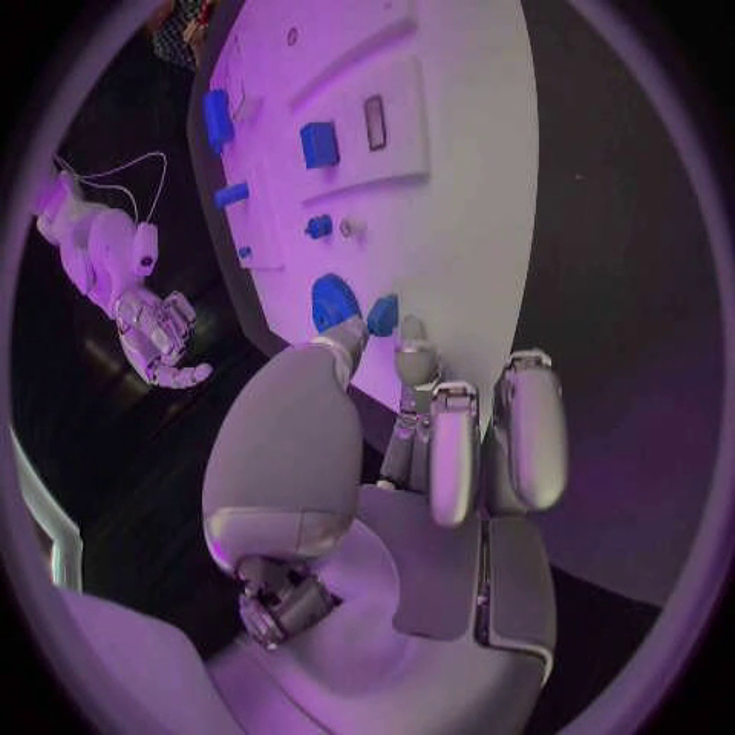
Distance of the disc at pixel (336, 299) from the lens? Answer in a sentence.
Along the camera's viewing axis, the disc at pixel (336, 299) is 16.9 centimetres out.
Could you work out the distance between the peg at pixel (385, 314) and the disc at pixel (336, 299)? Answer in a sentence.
Measured in 3D, the distance from the peg at pixel (385, 314) to the disc at pixel (336, 299) is 5.3 centimetres.
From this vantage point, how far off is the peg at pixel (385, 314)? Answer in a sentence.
The peg at pixel (385, 314) has a depth from the camera of 13.6 centimetres.
